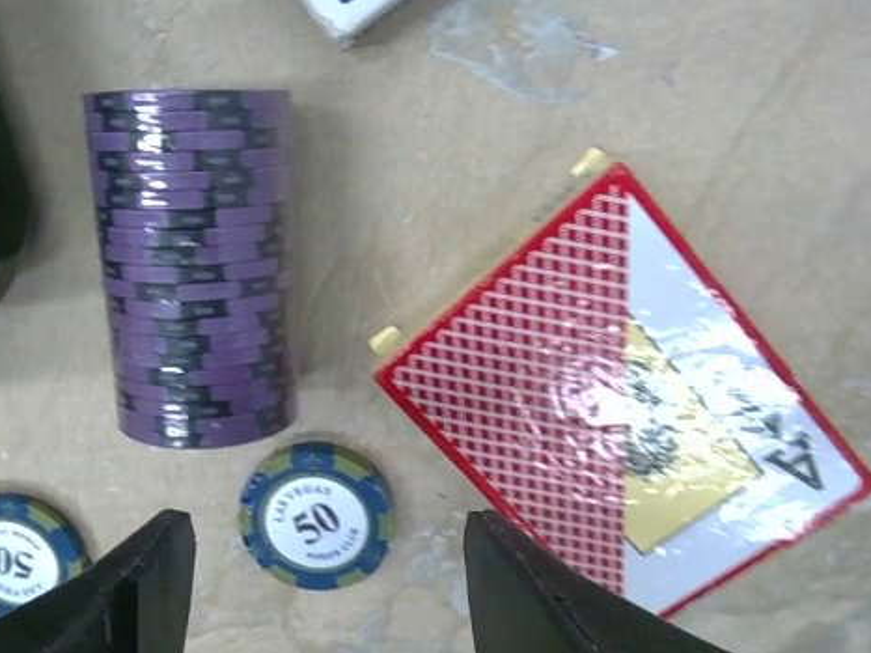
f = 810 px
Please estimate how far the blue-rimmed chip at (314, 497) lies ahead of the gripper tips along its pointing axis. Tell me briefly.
About 3.4 centimeters.

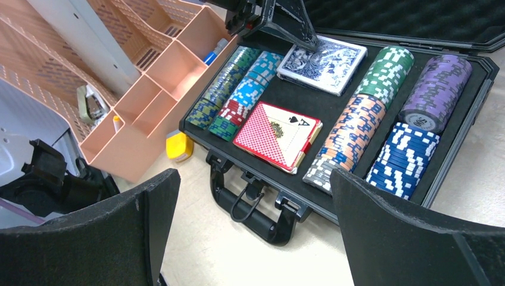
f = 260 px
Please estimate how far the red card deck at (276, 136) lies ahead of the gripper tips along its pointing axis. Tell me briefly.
About 11.2 centimeters.

